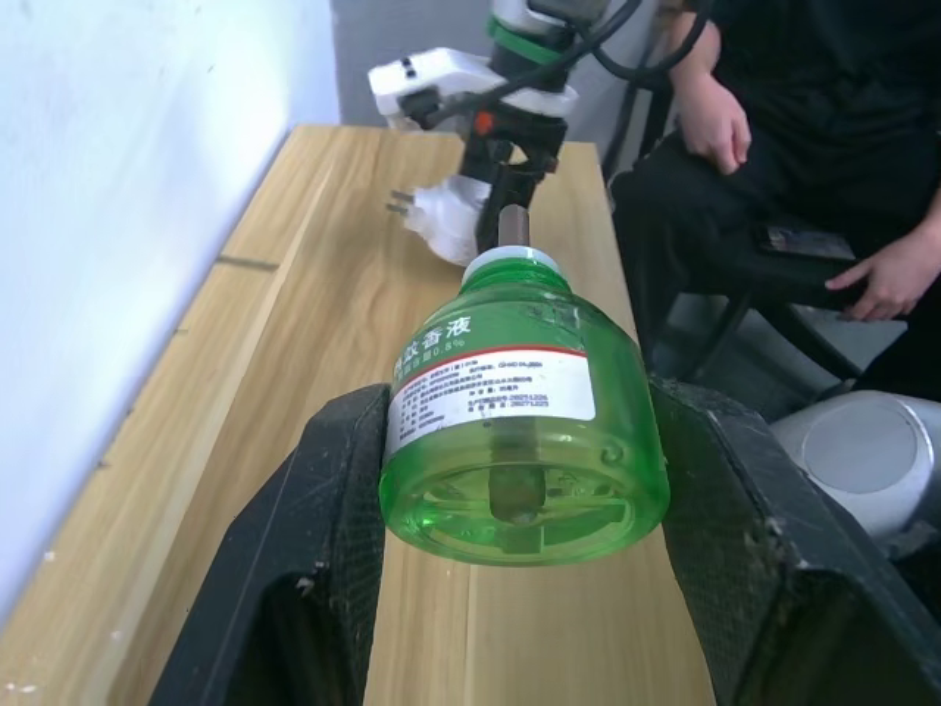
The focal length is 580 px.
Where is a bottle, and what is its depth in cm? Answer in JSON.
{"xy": [515, 428], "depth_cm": 7.1}
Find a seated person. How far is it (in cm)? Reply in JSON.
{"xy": [825, 149], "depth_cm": 86.9}
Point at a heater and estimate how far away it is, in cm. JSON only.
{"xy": [449, 221], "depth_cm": 36.7}
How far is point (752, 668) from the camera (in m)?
0.063
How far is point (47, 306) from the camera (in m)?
0.260
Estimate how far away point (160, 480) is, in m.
0.283
